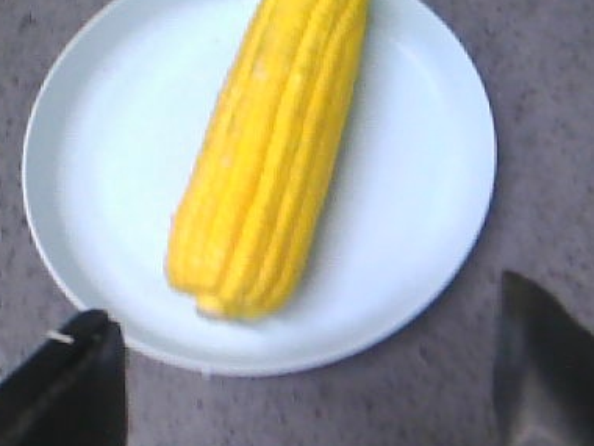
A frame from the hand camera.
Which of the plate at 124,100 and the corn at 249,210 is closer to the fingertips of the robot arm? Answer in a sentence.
When the plate at 124,100 and the corn at 249,210 are compared by distance to the fingertips, the closer is the corn.

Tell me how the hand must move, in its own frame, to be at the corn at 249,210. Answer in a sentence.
In the end effector's own frame, reaching the corn at 249,210 takes a move of 0.8 inches left, 1.6 inches down and 5.6 inches forward.

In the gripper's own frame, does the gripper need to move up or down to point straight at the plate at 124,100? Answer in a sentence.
In the tool frame, the vertical direction toward the plate at 124,100 is down.

